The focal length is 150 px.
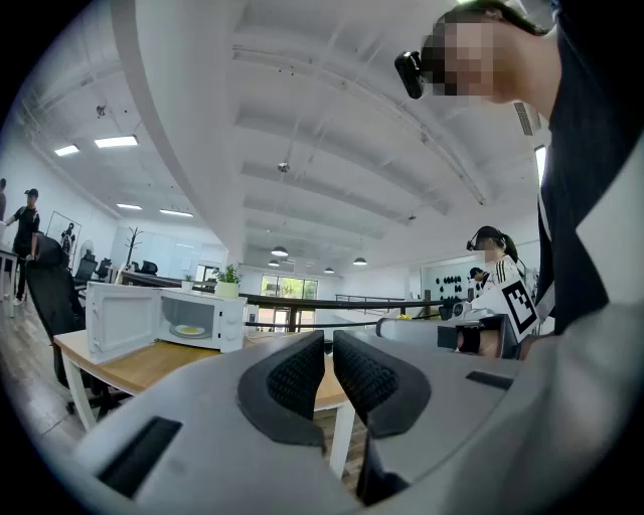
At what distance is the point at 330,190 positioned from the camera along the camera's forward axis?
3746mm

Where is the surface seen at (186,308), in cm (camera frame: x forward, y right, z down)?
(67.1, -78.9, 29.6)

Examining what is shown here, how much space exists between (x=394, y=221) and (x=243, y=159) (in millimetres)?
4685

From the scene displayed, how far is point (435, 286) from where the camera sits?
5227mm

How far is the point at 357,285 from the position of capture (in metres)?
6.092

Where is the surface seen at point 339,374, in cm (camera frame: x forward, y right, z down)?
(9.6, 1.1, 8.8)

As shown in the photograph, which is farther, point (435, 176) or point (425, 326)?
point (435, 176)

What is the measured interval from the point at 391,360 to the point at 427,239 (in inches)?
253.48

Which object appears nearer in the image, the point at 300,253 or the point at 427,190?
the point at 427,190

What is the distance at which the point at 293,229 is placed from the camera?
17.336ft

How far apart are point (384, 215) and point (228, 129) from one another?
4328mm

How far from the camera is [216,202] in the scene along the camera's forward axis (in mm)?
2411

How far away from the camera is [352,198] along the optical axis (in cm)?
397.2

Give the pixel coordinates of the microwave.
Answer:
(166, 320)

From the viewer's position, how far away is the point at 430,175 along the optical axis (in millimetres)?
2707

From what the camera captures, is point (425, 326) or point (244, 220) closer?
point (425, 326)

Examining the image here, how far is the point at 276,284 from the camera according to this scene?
19.575 feet

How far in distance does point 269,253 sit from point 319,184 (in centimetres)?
378.9
